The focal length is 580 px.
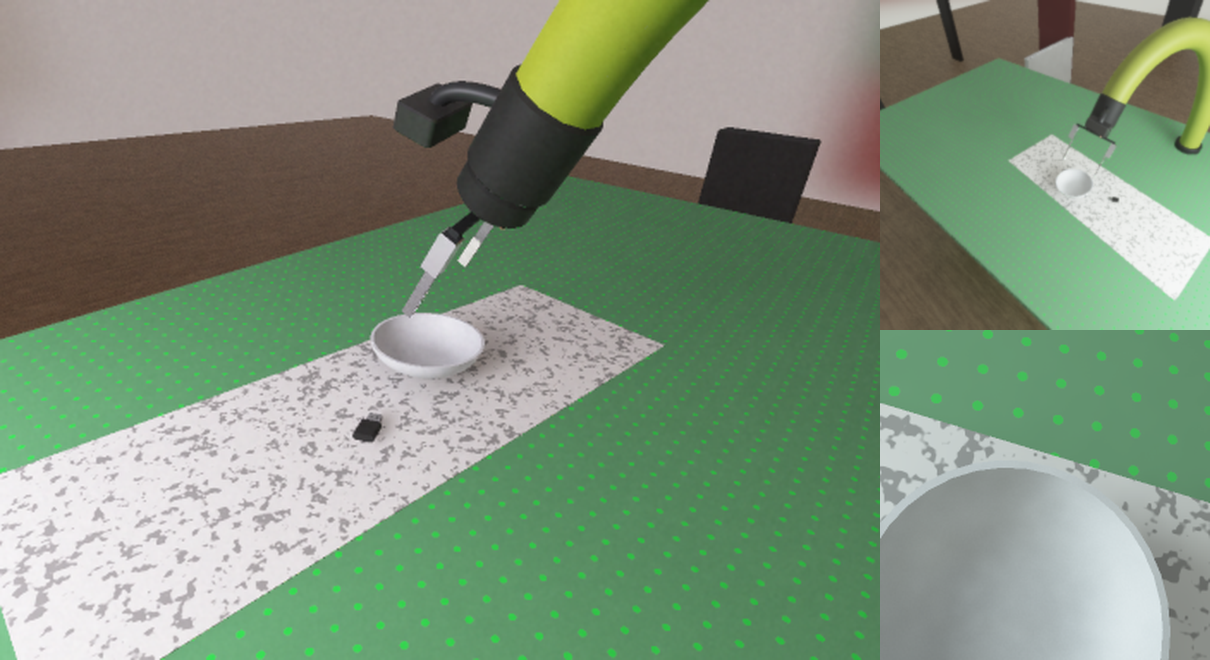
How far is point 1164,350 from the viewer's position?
284 mm

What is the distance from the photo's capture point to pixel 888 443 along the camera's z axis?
0.239m

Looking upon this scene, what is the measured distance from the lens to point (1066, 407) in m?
0.264

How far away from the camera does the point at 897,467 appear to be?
23.8 centimetres
